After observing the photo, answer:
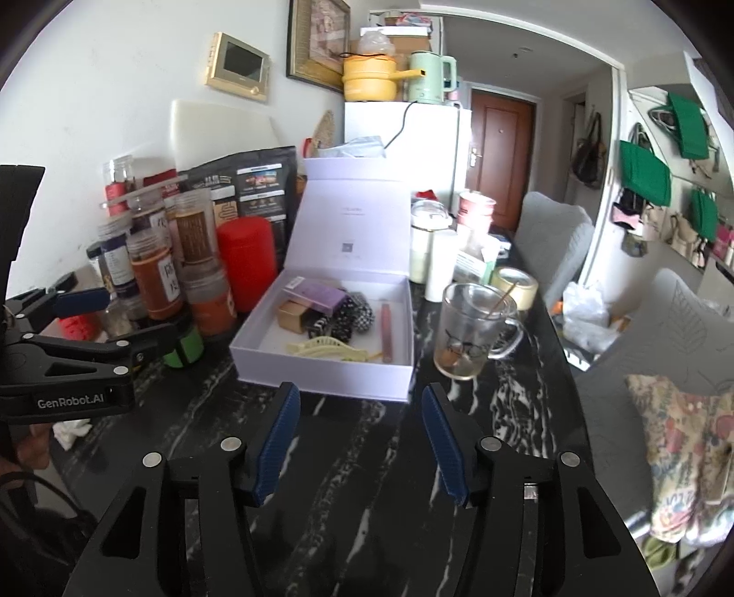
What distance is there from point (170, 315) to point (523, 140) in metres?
4.145

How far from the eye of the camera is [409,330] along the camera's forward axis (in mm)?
368

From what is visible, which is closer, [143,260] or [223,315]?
[143,260]

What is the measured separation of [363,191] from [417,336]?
0.315 metres

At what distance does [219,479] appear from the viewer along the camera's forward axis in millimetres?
61

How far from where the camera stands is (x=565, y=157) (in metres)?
2.066

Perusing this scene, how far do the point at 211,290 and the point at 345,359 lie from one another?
0.218m

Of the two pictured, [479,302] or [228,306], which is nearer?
[479,302]

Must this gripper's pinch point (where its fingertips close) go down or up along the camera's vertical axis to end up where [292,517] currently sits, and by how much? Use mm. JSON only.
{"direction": "down", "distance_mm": 154}

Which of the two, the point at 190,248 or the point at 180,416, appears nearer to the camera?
the point at 180,416

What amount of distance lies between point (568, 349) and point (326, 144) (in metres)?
1.590

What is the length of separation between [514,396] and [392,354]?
183 millimetres

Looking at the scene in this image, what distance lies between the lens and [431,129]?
898mm

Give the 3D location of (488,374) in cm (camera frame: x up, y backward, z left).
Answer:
(-8.7, -36.7, -18.1)

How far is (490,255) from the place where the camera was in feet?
1.699

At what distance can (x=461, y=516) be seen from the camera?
0.208 metres

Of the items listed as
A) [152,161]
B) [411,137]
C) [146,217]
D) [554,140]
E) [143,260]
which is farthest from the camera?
[554,140]

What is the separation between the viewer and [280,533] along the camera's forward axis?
19.3 centimetres

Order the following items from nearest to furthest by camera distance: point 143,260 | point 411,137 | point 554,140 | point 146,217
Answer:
point 143,260
point 146,217
point 411,137
point 554,140

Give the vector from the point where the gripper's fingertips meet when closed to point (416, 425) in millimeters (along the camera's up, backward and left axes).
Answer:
(-92, -174, -63)

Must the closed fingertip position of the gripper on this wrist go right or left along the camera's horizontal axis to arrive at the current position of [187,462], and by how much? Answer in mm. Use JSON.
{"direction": "left", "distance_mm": 55}

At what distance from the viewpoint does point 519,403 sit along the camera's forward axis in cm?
32.0

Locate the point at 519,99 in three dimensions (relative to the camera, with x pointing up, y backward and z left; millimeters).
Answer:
(2773, -2450, -2056)

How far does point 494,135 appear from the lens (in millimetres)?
2908

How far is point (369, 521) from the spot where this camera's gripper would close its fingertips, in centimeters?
17.5

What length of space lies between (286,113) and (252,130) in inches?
8.30

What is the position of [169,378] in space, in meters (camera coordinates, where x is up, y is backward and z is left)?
(-0.095, -0.336, 0.280)
